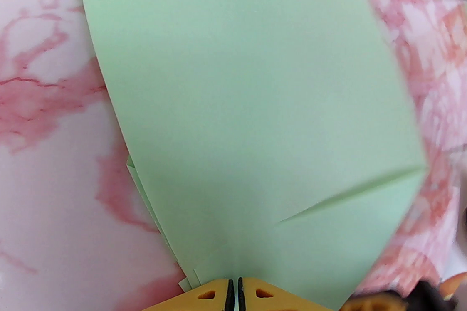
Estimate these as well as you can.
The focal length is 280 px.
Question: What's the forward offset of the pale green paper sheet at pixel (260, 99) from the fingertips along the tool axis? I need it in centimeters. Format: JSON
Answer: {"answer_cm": 2.4}

